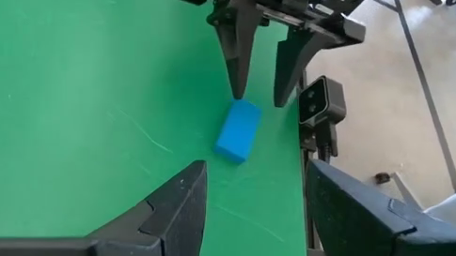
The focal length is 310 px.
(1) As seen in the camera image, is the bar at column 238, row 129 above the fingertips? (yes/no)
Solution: yes
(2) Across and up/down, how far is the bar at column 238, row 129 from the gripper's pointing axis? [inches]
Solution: 0.1 in left and 1.8 in down
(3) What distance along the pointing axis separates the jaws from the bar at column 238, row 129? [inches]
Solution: 6.4 in
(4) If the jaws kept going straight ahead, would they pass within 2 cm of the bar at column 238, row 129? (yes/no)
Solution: no
